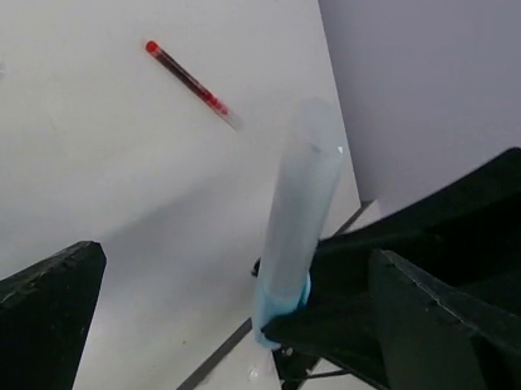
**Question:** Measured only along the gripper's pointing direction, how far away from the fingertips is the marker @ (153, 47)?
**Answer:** It's 296 mm.

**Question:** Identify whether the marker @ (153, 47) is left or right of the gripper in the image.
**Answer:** Left.

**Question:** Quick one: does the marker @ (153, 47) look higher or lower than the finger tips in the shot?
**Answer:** The marker @ (153, 47) is higher in the shot.

